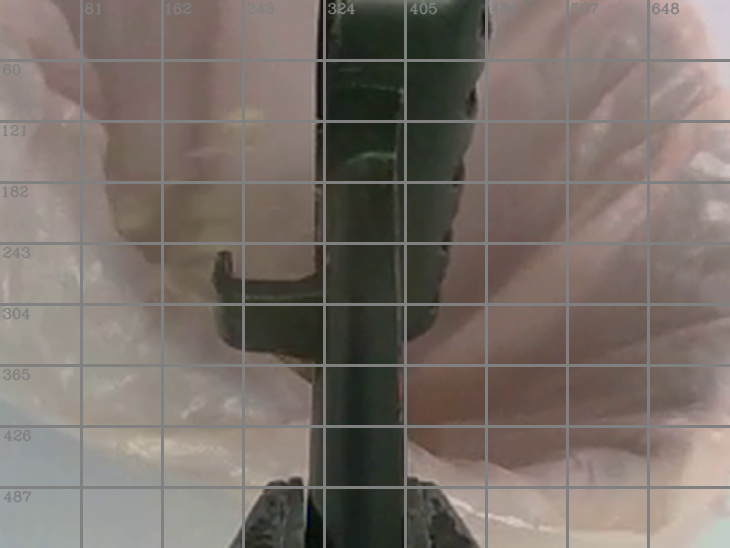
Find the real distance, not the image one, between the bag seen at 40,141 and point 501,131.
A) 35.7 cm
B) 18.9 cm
B) 18.9 cm
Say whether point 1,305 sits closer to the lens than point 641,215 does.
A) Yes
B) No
A) Yes
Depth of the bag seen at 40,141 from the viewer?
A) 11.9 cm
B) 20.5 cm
B) 20.5 cm
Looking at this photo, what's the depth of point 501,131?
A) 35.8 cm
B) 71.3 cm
A) 35.8 cm
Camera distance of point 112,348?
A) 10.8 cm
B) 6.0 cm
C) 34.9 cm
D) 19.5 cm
D) 19.5 cm
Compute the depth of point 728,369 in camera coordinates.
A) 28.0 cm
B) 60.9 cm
A) 28.0 cm
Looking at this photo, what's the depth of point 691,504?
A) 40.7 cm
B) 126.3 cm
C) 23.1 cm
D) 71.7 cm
C) 23.1 cm
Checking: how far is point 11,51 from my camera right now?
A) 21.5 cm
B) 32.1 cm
A) 21.5 cm
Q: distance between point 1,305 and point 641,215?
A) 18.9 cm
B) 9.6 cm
A) 18.9 cm
